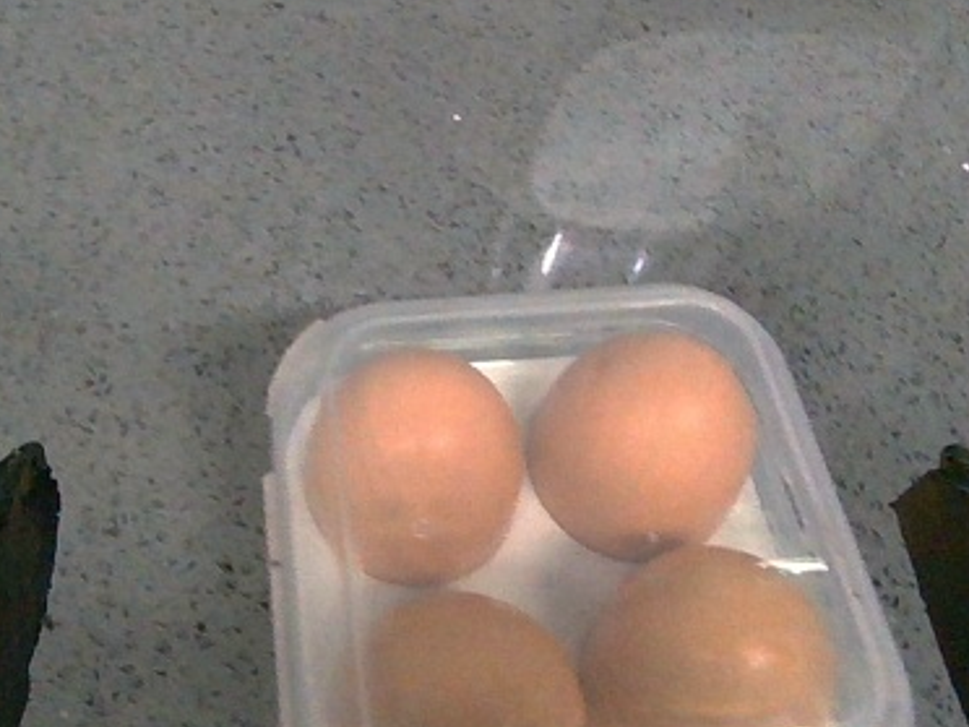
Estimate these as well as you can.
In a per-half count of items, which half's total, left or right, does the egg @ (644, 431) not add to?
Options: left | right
left
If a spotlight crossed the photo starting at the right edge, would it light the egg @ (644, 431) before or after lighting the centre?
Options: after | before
before
